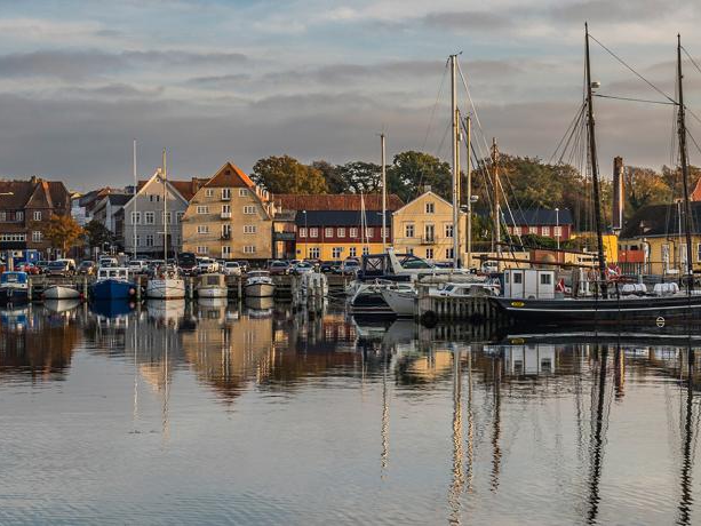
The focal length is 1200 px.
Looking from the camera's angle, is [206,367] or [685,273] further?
[685,273]

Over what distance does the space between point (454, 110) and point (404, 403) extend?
38286 millimetres

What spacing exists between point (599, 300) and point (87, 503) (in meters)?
41.7

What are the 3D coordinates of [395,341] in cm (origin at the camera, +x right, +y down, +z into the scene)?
(201, 354, 5413)

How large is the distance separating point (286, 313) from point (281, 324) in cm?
1094

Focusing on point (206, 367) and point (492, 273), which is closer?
point (206, 367)

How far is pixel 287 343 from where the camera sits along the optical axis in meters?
53.3

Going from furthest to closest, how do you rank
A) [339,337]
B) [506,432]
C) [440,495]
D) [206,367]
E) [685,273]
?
[685,273] > [339,337] > [206,367] > [506,432] > [440,495]

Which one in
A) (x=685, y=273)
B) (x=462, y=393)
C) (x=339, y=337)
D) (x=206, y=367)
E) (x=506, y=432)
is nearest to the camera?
(x=506, y=432)

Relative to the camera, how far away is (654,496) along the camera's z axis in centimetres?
2214

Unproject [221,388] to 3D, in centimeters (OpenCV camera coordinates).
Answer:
(-398, 386, 3689)

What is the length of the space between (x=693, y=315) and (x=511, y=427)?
33557mm

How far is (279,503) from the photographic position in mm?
21578

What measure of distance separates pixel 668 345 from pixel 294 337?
1716 cm

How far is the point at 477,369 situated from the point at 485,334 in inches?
629

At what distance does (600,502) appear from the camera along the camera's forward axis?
21.6m

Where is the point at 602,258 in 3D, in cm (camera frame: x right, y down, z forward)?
(1271, -20, 6071)

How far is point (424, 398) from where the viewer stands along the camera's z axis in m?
34.4

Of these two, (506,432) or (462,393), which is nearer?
(506,432)

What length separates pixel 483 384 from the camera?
1475 inches

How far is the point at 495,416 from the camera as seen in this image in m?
31.0

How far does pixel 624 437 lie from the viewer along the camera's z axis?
28.1 m

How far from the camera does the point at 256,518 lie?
67.4 ft
